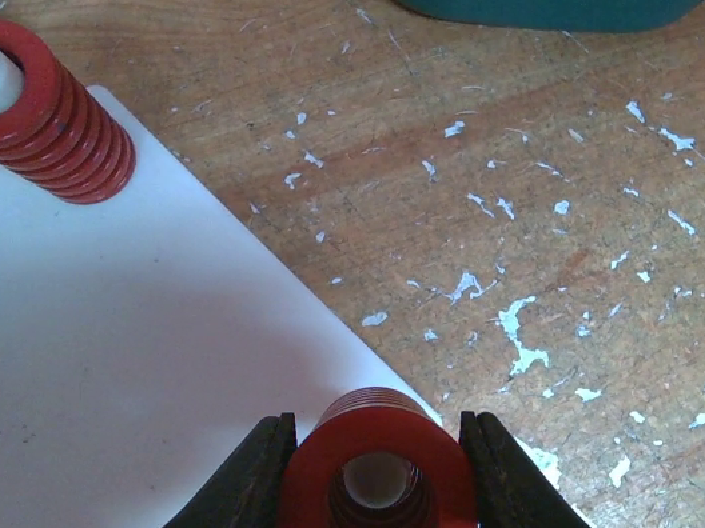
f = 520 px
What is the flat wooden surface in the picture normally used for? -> A flat wooden surface like this is normally used for putting things on or working on, like a tabletop.
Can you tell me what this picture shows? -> A black gripper is at a stack of red, ring-rimmed cup-like objects near the corner of a white sheet or board, with another red stack at the left and part of a dark green object at the top, all on a worn wooden surface with pale flecks.
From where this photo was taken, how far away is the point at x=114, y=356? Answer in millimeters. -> Approximately 160 mm.
